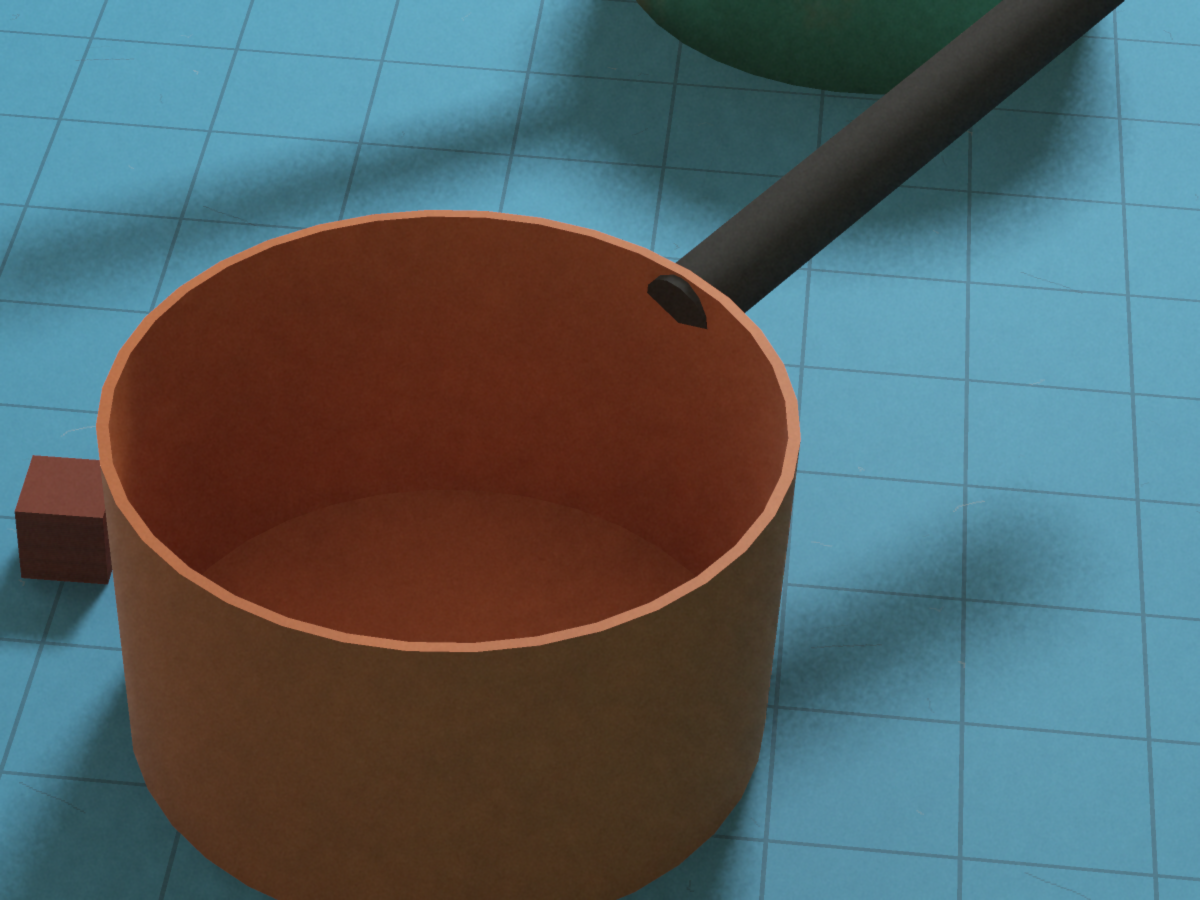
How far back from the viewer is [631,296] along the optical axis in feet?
2.879

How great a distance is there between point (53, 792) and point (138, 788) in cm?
2.1

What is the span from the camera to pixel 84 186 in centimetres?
104.8

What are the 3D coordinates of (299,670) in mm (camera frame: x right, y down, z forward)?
(-68, 50, 762)

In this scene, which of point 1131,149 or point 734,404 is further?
point 1131,149

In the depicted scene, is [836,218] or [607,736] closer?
[607,736]

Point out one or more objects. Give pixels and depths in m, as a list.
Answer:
- pot [483,511]: 0.927 m

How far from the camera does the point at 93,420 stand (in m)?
0.959

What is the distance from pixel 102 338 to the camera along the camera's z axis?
0.989 meters

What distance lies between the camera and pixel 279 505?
917 millimetres

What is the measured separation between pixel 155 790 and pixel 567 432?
155 millimetres

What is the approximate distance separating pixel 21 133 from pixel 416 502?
0.736ft

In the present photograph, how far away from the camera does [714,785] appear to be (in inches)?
32.56

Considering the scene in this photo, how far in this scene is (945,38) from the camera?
3.581 feet

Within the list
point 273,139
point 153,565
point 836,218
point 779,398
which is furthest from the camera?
point 273,139

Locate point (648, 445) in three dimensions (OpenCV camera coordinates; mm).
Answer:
(13, -1, 901)

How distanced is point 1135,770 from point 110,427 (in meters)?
0.275

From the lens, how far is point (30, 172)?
3.454 feet
